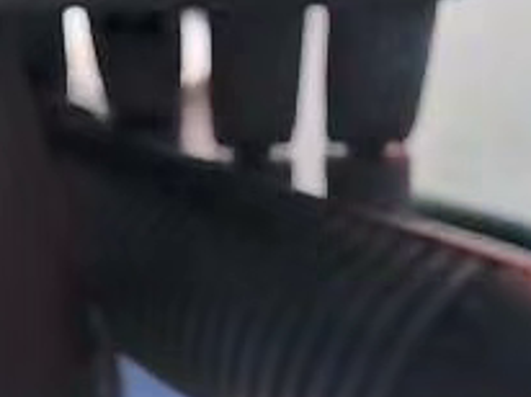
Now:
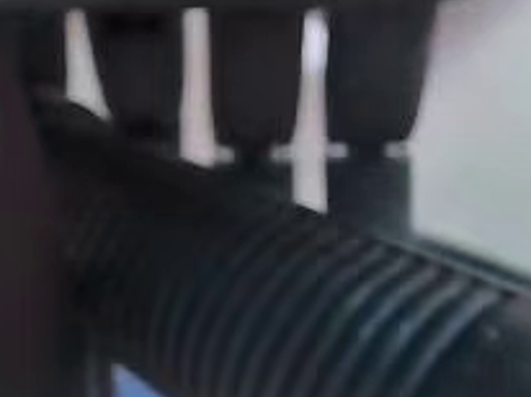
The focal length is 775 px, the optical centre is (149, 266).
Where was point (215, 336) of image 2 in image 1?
on the gripper
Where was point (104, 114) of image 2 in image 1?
moved
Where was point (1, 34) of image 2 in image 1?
on the gripper
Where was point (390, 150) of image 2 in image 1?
on the gripper
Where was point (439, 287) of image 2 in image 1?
on the gripper
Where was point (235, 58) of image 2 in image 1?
on the gripper
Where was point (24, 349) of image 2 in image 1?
on the gripper
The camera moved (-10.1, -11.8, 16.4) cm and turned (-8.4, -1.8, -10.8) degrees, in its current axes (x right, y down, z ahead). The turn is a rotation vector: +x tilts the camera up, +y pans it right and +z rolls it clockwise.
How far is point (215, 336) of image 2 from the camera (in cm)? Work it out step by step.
In image 1: it moves with the camera, so can't triangulate
Depth ≈ 8.1 cm
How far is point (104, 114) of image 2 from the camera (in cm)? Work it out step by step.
In image 1: it moved, so can't triangulate
Depth ≈ 11.6 cm
